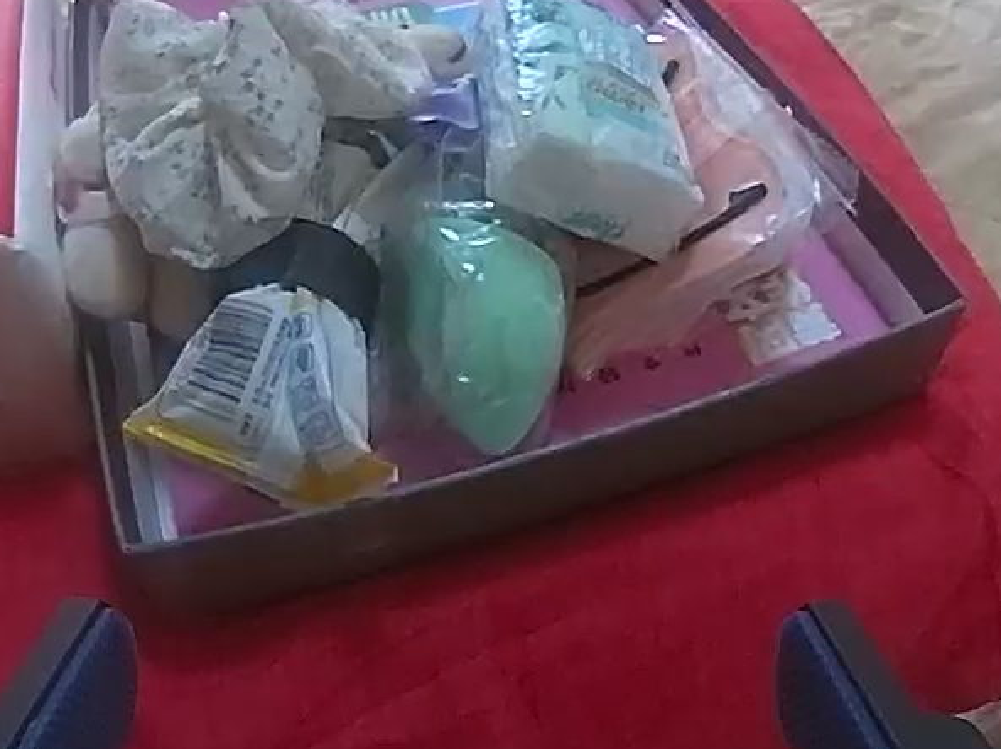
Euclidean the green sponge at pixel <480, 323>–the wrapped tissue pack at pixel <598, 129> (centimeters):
5.3
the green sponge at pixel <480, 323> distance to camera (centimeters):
24.6
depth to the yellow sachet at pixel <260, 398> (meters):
0.227
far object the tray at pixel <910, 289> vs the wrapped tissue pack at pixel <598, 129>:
tray
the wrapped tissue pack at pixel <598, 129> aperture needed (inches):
2.3
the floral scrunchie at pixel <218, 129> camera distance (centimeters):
23.9
